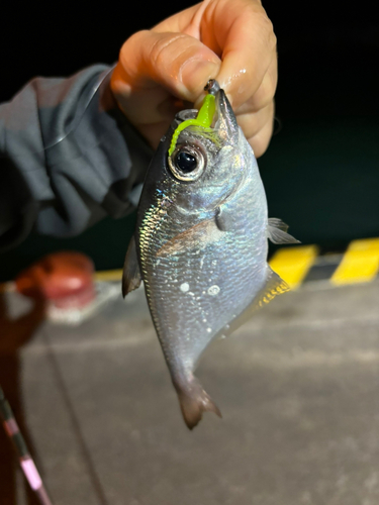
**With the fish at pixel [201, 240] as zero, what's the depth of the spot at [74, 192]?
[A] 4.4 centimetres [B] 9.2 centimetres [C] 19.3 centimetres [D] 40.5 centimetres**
[B] 9.2 centimetres

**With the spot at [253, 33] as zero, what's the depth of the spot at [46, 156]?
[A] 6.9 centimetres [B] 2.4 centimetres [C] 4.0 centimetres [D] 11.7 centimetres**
[A] 6.9 centimetres

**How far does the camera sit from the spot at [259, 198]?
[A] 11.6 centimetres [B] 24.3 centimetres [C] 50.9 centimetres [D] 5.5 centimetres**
[B] 24.3 centimetres

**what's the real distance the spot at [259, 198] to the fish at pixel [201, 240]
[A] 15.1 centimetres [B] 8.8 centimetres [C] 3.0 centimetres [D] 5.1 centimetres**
[C] 3.0 centimetres

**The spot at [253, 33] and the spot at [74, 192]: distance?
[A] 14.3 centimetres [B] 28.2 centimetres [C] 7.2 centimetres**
[A] 14.3 centimetres

